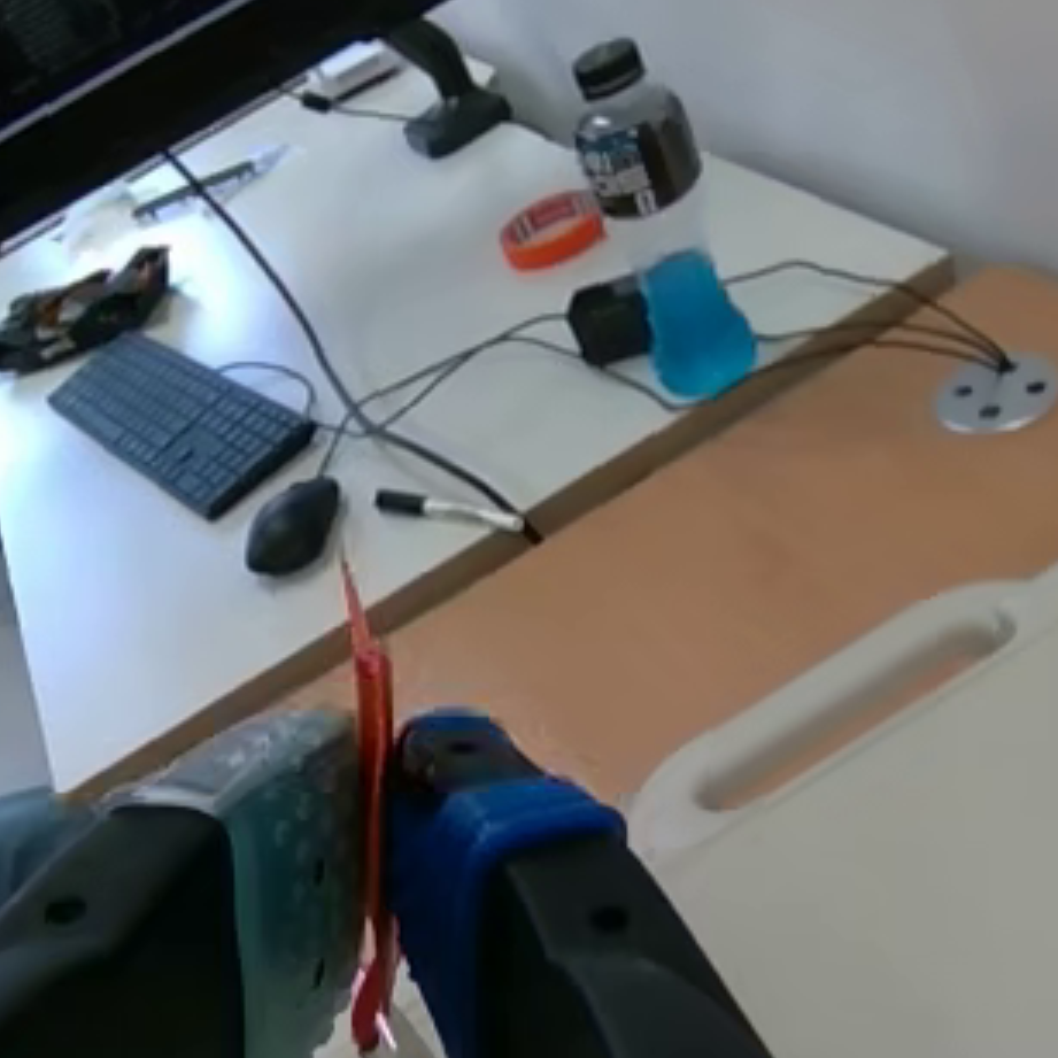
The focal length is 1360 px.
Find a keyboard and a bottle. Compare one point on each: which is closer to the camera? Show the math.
Keyboard: pixel (201, 435), depth ≈ 112.2 cm
Bottle: pixel (639, 143), depth ≈ 78.8 cm
Depths: 78.8 < 112.2
Closer: bottle
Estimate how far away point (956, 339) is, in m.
0.849
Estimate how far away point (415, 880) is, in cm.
11.9
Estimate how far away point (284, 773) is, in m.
0.113
